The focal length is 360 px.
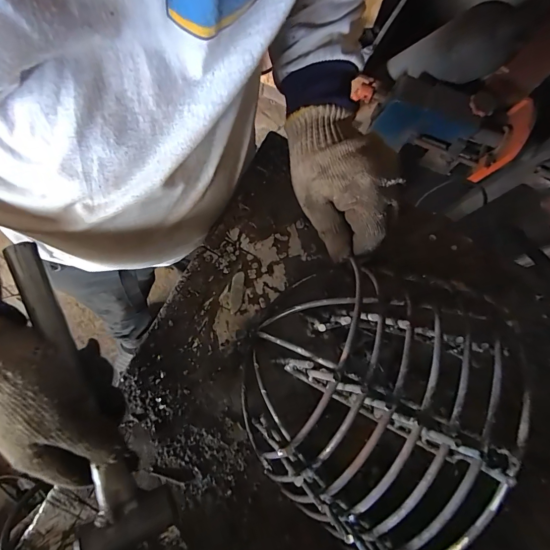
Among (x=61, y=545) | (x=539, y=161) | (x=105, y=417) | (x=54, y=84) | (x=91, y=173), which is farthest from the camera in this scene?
(x=539, y=161)

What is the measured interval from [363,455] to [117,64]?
29.1 centimetres

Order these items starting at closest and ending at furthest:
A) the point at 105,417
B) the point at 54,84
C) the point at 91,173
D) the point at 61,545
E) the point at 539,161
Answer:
the point at 54,84, the point at 91,173, the point at 105,417, the point at 61,545, the point at 539,161

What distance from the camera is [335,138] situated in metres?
0.315

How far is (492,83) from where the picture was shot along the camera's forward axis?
1066 millimetres

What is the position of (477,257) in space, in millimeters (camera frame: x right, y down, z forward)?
(198, -17, 371)

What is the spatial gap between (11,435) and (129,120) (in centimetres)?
21.3

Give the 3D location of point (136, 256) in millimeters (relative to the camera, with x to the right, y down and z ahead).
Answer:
(-131, -18, 321)

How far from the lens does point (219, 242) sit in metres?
0.348

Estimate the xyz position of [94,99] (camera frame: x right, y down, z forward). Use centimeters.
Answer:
(-10.9, -10.6, 20.6)

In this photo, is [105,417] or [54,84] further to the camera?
[105,417]

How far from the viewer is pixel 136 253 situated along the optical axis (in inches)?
12.48

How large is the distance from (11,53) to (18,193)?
0.360 ft

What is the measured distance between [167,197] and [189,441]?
218 millimetres

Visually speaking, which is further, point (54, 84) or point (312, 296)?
point (312, 296)

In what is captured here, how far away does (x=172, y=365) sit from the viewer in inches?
12.74

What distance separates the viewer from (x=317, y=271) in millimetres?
353

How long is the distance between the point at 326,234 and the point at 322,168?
59mm

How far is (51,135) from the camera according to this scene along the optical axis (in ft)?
0.689

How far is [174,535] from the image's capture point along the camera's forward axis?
30.5cm

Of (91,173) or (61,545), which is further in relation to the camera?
(61,545)

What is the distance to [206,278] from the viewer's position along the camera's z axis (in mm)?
342

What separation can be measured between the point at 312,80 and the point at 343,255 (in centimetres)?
16.0
